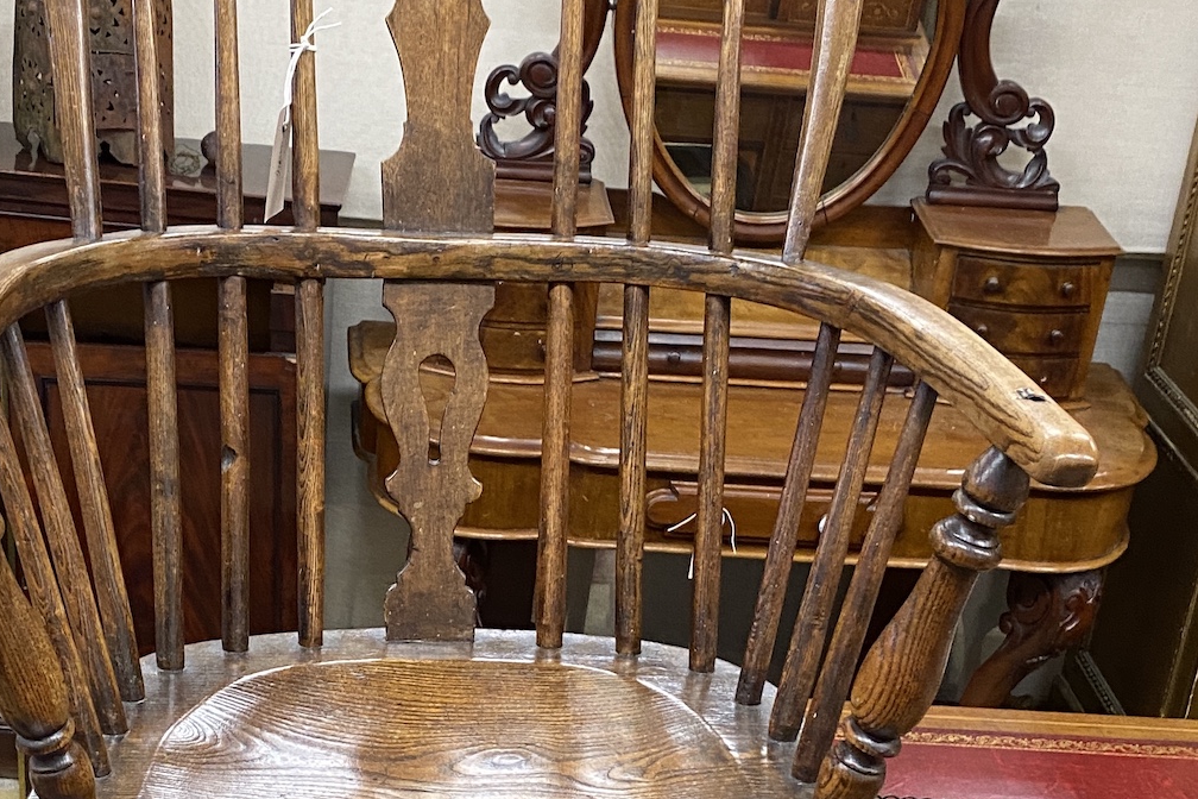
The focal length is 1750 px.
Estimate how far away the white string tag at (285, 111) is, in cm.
149.5
